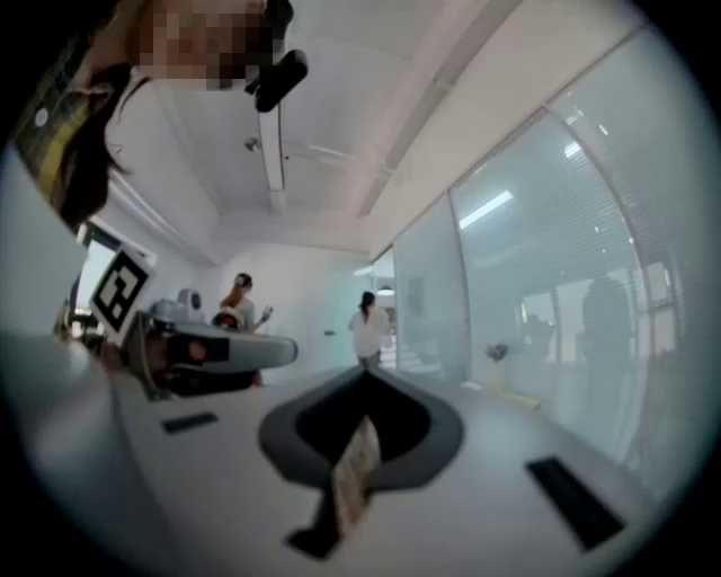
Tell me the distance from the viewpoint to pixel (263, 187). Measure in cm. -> About 242.8 cm.
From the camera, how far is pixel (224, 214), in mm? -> Looks like 2572 mm.
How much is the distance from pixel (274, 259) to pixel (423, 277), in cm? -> It comes to 234.3 cm.
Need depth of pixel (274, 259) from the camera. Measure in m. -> Close to 2.651 m.
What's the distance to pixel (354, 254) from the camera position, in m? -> Close to 3.169 m.
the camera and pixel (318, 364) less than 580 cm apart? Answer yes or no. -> yes
